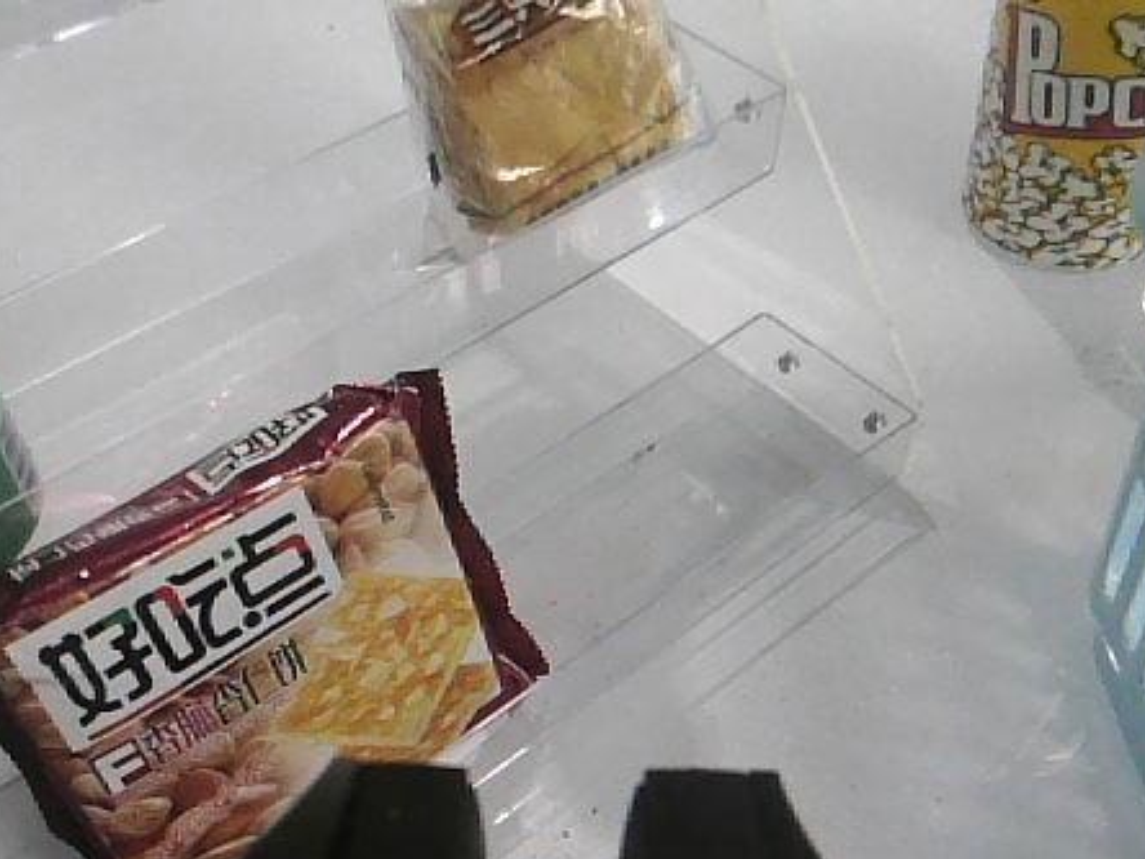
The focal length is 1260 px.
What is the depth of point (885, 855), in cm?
38.9
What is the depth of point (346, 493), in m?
0.333
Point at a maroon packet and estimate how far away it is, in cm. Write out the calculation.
Pixel: (290, 607)
Edges: (26, 779), (464, 516)
Span in pixels = √((464 − 26)² + (779 − 516)²) = 511 px
Real span ≈ 13.4 cm
Distance from the camera = focal length × real span / span in pixels = 1260 × 13.4 / 511 = 33.0 cm
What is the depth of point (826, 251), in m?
0.571
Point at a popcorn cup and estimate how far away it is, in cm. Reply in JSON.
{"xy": [1081, 78], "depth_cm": 48.4}
